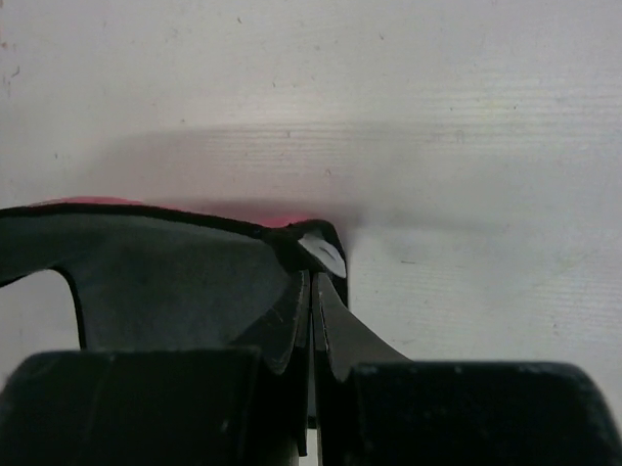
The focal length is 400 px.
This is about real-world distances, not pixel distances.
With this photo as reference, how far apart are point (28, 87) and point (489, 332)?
1.508 ft

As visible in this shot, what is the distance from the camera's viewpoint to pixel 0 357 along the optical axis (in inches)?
19.23

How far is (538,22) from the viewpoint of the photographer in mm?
221

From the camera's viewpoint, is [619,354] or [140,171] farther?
[140,171]

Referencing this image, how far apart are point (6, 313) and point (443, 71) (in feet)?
1.727

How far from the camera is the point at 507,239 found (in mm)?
247

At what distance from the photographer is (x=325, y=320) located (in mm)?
99

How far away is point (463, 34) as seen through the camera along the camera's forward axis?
0.237 metres

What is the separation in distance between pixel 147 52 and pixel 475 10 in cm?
24.8

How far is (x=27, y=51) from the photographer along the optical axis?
1.247 ft

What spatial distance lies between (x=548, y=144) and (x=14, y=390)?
0.263 m

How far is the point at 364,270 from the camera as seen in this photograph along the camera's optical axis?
28.7 cm

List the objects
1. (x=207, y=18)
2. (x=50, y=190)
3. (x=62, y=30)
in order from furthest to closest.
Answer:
(x=50, y=190) → (x=62, y=30) → (x=207, y=18)

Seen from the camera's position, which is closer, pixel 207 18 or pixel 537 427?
pixel 537 427

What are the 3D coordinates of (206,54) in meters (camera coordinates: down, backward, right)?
(-0.136, -0.306, -0.080)

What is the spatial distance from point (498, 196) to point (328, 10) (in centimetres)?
16.3

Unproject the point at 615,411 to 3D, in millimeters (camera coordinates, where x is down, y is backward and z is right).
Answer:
(109, -239, 185)

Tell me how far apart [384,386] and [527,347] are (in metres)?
0.264

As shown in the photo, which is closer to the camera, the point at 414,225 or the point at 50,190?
the point at 414,225

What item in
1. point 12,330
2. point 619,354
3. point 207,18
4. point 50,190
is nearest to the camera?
point 619,354

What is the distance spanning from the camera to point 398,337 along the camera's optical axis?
0.938ft

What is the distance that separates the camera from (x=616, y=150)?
0.713 ft

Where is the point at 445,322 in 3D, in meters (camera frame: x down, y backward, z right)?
(0.061, -0.271, 0.091)
